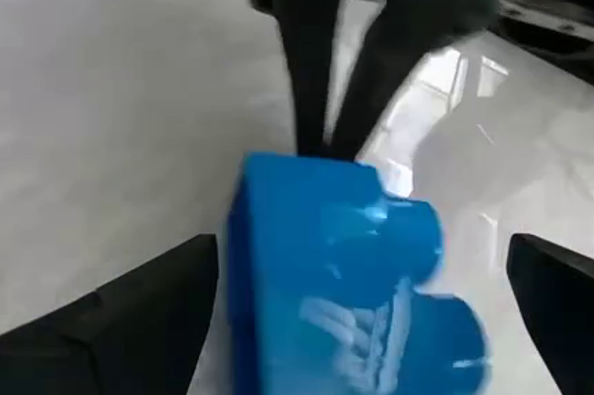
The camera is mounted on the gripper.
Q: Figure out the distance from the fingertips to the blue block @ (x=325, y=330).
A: about 18 mm
